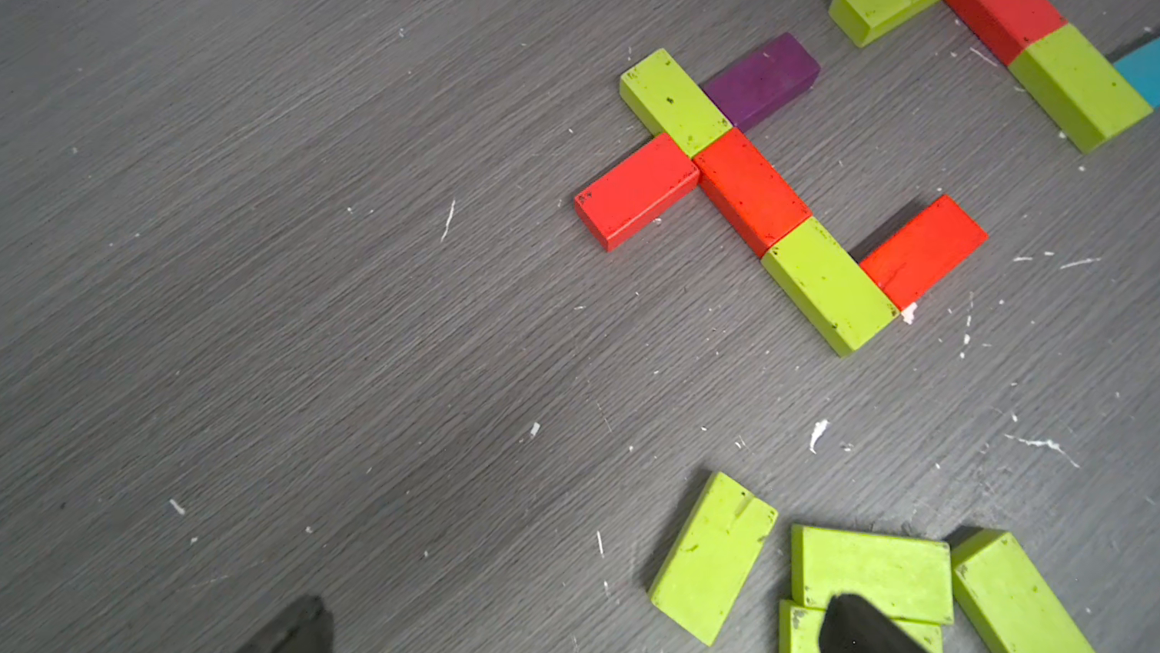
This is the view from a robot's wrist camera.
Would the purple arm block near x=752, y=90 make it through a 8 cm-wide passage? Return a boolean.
True
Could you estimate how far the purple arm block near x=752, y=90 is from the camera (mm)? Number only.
272
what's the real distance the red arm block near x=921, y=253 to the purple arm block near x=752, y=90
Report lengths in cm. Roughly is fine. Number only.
11
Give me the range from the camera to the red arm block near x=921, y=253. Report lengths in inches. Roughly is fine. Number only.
10
